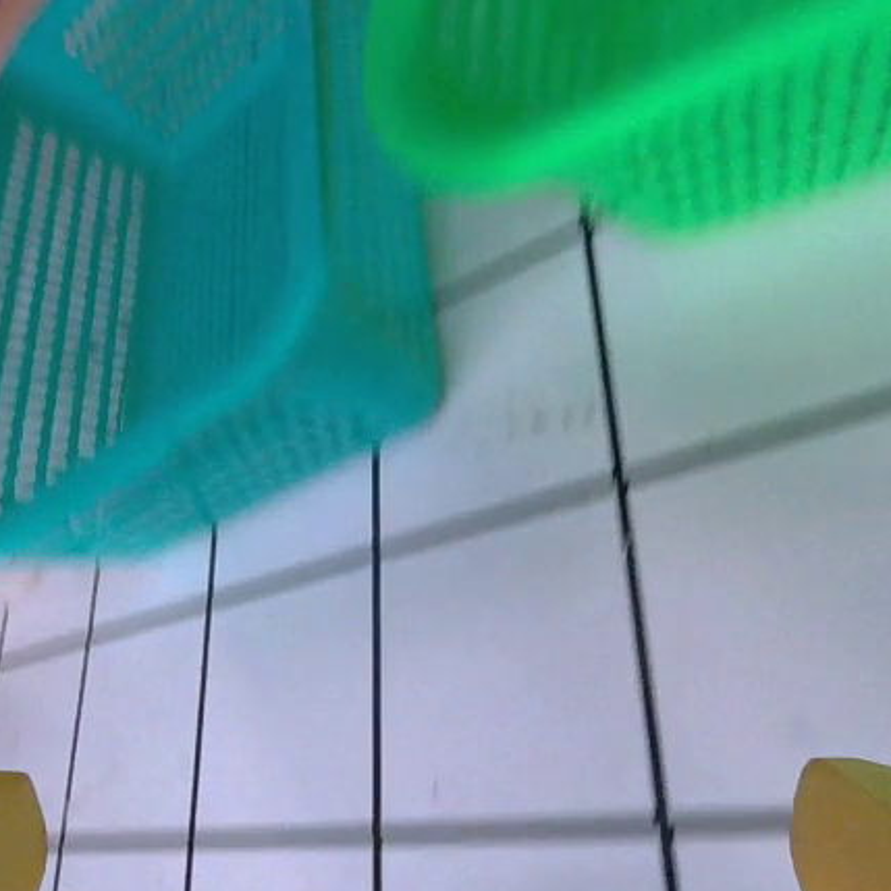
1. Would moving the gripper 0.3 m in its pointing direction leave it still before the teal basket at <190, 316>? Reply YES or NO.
YES
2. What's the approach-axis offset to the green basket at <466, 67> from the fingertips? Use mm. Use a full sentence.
Projected onto the approach axis, the distance from the fingertips to the green basket at <466, 67> comes to 210 mm.
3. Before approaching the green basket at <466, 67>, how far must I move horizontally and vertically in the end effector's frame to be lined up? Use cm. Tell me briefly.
Move 1.9 cm right and 8.1 cm up.
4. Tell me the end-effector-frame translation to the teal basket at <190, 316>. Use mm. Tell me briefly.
Shift 116 mm left, 35 mm down and 382 mm forward.
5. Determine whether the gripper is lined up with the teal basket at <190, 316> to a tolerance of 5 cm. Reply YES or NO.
NO
